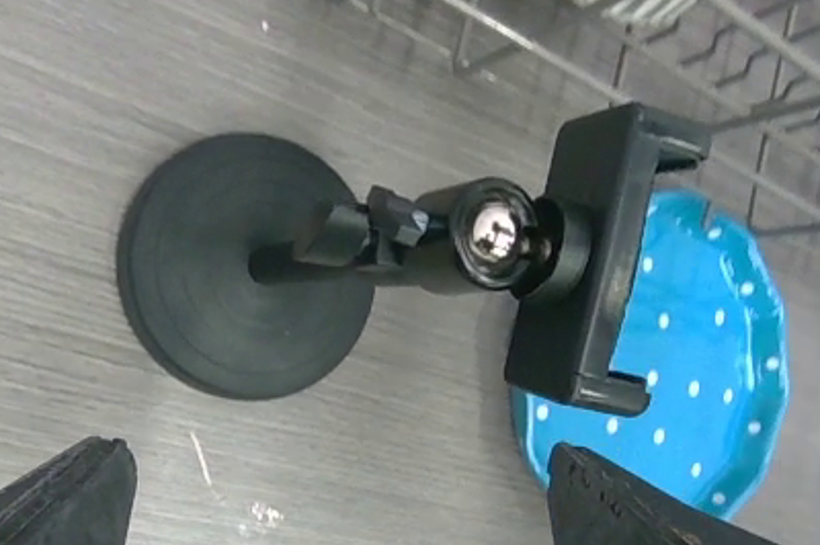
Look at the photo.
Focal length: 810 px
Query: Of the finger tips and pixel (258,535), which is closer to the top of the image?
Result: The finger tips are closer to the top edge than pixel (258,535).
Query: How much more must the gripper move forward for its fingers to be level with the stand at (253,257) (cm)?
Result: Around 16.0 cm to go.
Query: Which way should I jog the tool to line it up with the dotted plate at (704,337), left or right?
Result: I'm going with right.
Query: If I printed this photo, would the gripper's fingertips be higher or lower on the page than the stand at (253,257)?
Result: In the photo, the gripper's fingertips appear lower than the stand at (253,257).
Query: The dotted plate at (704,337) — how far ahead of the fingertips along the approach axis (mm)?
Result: 215 mm.
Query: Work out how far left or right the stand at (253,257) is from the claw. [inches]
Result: Estimate: 1.5 in left.
